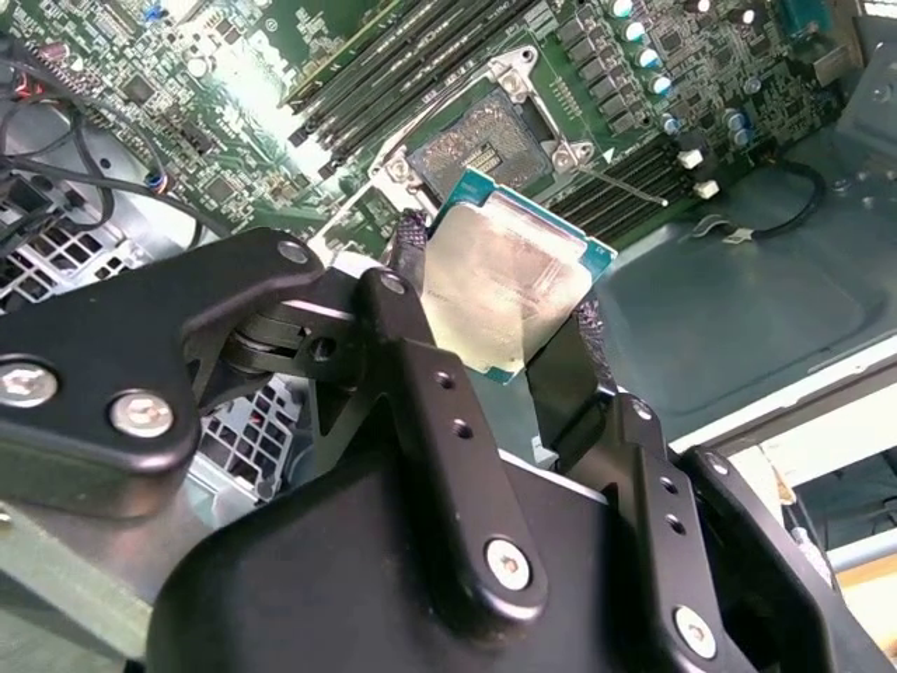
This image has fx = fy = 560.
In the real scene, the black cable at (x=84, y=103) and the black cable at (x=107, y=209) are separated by 5.2 centimetres, point to point.
